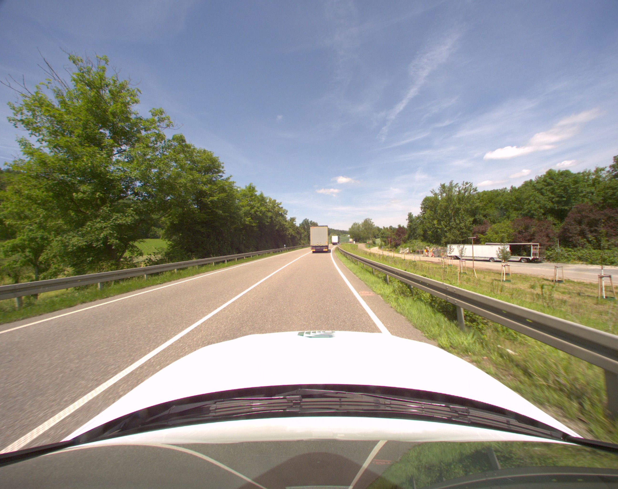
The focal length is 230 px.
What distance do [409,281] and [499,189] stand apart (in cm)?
9636

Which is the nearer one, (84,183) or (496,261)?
(84,183)

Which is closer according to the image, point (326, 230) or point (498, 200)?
point (326, 230)

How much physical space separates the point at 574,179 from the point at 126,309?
230 ft

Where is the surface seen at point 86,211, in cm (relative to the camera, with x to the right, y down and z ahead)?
(-1563, -212, 1592)

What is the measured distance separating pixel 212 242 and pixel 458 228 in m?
62.4

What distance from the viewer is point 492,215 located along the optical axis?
201 ft

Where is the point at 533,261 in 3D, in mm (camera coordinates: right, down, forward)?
(40259, 3353, 42293)

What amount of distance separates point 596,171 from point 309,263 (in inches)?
2894

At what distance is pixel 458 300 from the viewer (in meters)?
3.70

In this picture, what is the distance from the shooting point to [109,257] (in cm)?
1412

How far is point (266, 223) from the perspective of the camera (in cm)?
3858

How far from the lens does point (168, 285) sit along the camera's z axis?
9.07 m

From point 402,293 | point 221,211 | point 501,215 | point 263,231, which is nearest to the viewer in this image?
point 402,293

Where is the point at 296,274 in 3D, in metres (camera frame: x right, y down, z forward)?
(-0.85, 1.52, 11.53)

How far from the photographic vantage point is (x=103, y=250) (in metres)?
13.9

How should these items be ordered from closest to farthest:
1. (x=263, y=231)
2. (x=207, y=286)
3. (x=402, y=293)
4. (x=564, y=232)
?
(x=402, y=293)
(x=207, y=286)
(x=263, y=231)
(x=564, y=232)

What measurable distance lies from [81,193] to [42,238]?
38.0 metres

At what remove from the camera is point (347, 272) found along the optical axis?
39.1 ft

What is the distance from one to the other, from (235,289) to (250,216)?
87.4 feet

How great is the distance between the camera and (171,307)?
573 cm

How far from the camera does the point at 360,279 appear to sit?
9.37 metres
